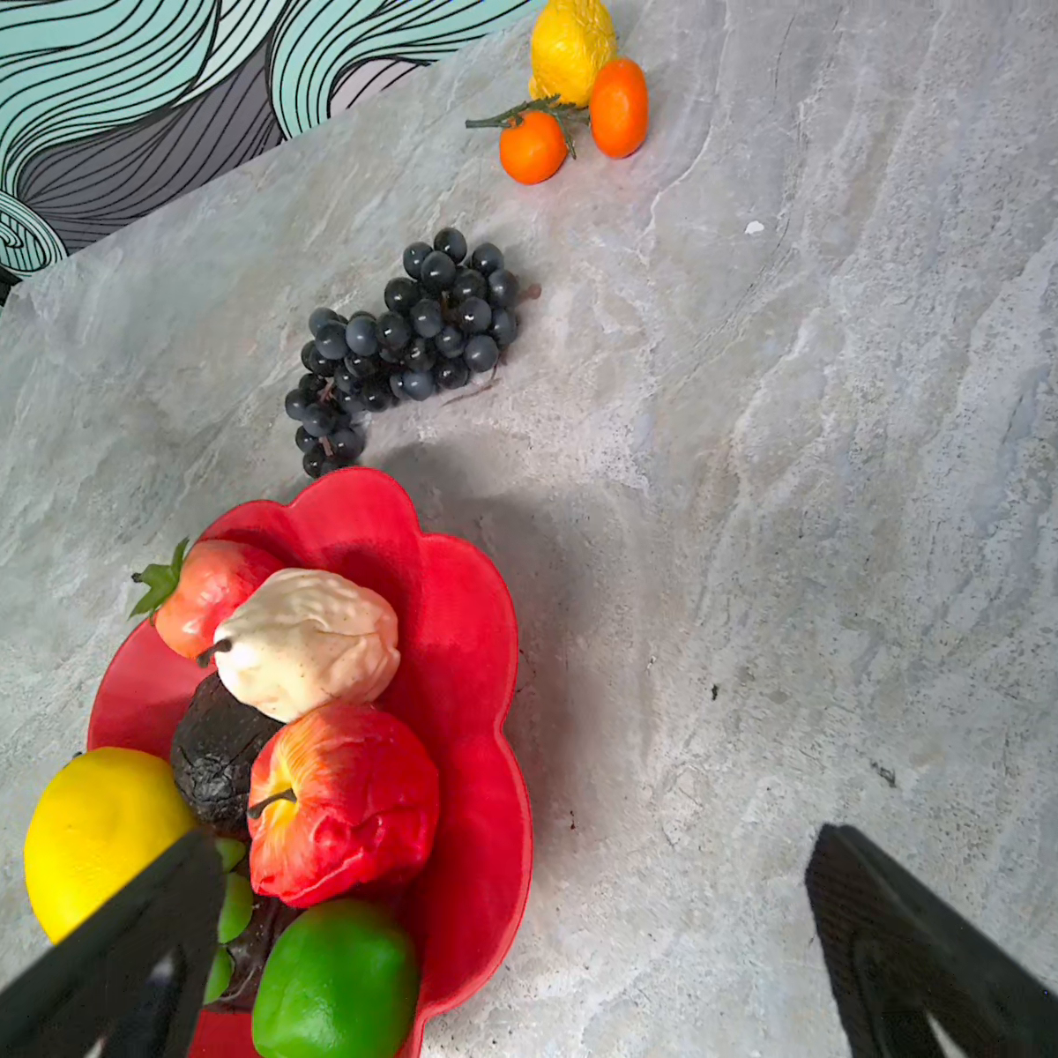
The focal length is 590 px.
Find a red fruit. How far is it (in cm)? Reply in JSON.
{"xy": [346, 773], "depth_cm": 21.8}
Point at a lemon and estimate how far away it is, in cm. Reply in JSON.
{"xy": [111, 817], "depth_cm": 25.0}
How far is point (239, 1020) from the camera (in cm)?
24.0
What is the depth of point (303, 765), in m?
0.22
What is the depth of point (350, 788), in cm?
21.6
